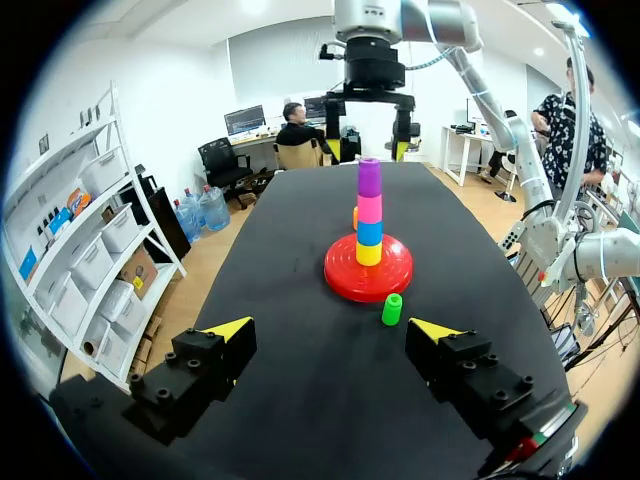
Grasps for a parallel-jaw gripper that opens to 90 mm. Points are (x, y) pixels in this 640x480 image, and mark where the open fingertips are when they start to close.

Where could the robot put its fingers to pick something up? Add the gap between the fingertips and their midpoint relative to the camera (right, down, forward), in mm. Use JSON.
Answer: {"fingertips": [[376, 309], [405, 315]], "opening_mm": 46, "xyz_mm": [93, 103, 298]}

